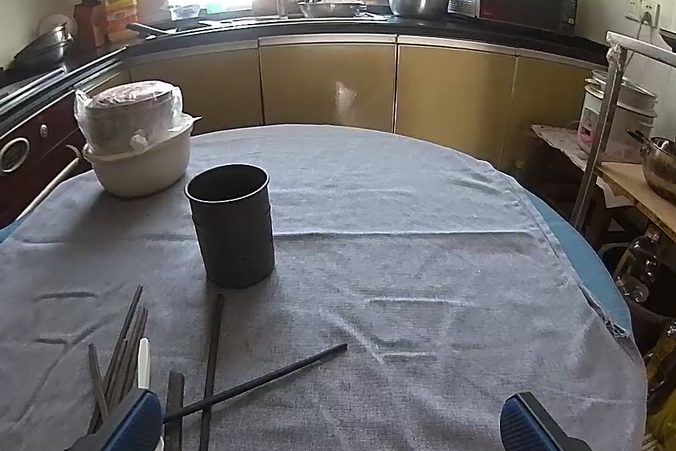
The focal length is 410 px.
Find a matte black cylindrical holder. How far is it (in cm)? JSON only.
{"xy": [241, 221], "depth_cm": 36.5}
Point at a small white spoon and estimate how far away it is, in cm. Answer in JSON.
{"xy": [145, 348], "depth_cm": 34.2}
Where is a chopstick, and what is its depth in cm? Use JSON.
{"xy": [219, 302], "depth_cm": 39.0}
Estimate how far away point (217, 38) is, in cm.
106.2
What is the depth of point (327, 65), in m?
1.149
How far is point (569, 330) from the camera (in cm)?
35.0
